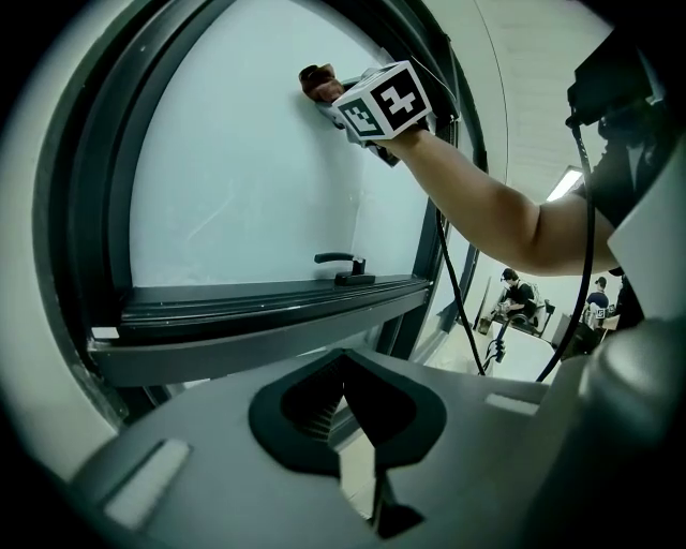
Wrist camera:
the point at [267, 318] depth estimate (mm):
207
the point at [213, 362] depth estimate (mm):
170
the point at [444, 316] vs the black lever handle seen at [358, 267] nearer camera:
black lever handle seen at [358, 267]
